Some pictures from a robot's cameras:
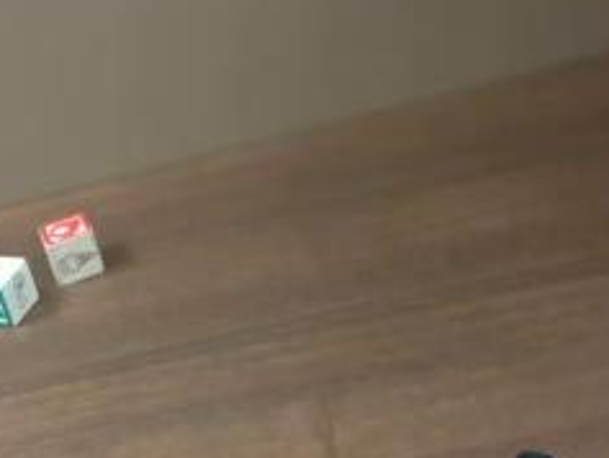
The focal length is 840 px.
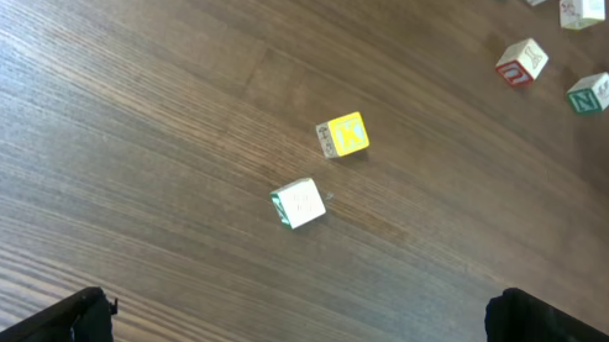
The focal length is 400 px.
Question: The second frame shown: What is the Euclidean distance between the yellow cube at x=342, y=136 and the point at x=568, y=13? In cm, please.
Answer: 30.9

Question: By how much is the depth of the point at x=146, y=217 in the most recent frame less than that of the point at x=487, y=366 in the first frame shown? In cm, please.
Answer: 8.4

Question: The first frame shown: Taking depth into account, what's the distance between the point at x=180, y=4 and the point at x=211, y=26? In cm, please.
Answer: 2.8

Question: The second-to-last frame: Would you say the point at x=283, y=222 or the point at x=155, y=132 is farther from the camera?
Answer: point at x=155, y=132

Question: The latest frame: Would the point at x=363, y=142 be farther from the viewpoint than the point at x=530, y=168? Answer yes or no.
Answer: No.

